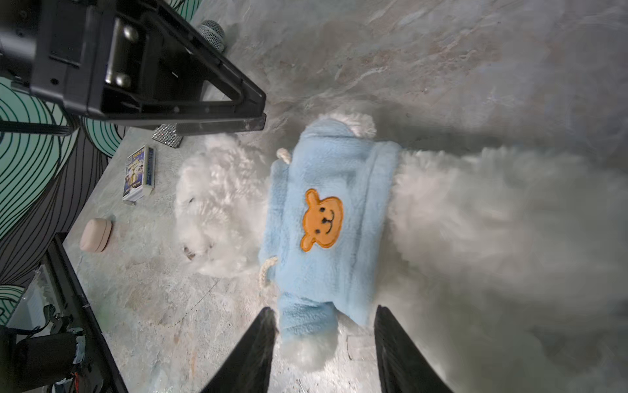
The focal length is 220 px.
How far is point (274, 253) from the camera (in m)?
0.163
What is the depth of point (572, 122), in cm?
18.3
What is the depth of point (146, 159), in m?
0.413
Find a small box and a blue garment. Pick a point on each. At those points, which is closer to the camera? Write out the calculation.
Small box: pixel (140, 161), depth ~ 41.5 cm
Blue garment: pixel (343, 165), depth ~ 14.9 cm
Depths: 14.9 < 41.5
Closer to the camera: blue garment
